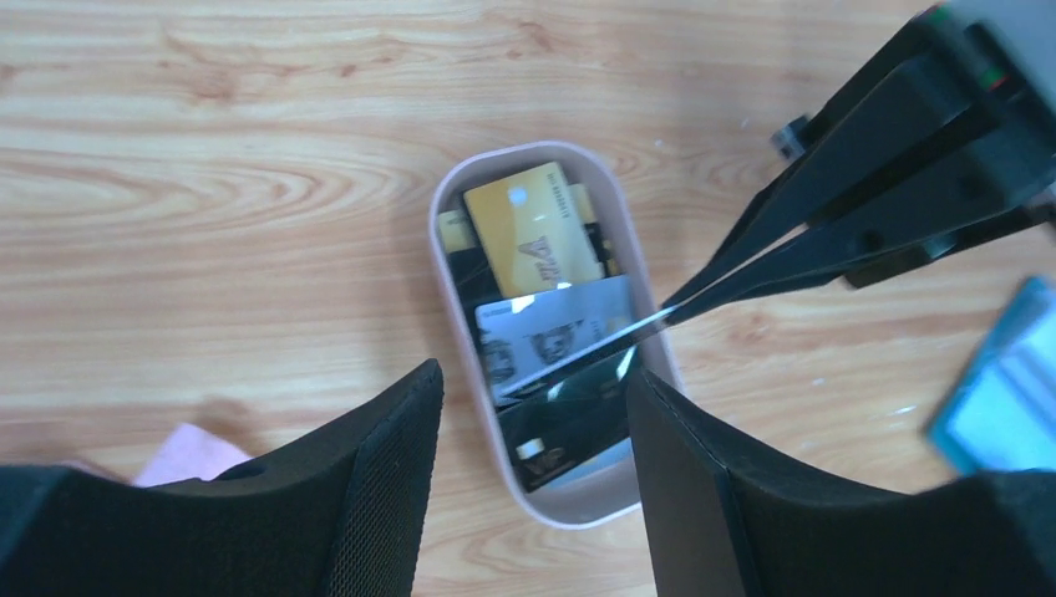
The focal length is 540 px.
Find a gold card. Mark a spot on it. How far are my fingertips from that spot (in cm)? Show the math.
Where the fingertips would meet: at (535, 371), depth ≈ 14.9 cm
Gold card: at (522, 208), depth ≈ 28.4 cm
Forward = object depth − fingertip depth = 28.4 − 14.9 = 13.5 cm
Right of the fingertips ≈ -0.7 cm
Down from the fingertips ≈ -6.9 cm
Distance = √(forward² + right² + down²) = √(13.5² + (-0.7)² + (-6.9)²) = 15.2 cm
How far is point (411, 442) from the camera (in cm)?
10.8
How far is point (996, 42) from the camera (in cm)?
15.1
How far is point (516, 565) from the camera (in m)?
0.292
